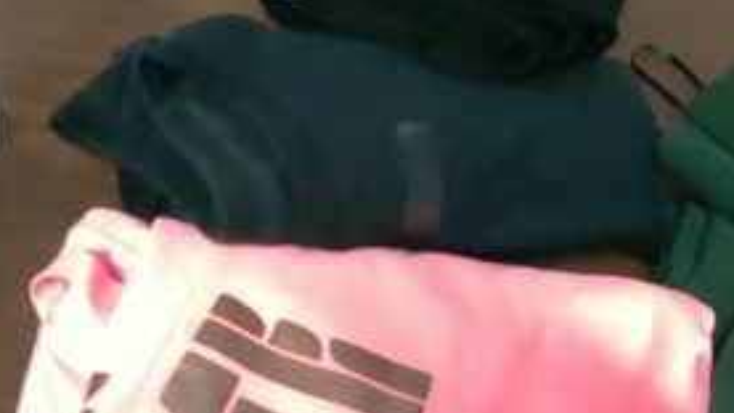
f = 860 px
[INFO] the point at (x=266, y=78) camera distance: 12.6 inches
[INFO] the point at (x=351, y=93) range from camera: 12.4 inches
[INFO] 3D dist the point at (x=351, y=93) to the point at (x=393, y=157): 1.4 inches
[INFO] depth at the point at (x=581, y=25): 14.0 inches
[INFO] distance from camera to the point at (x=27, y=101): 14.1 inches
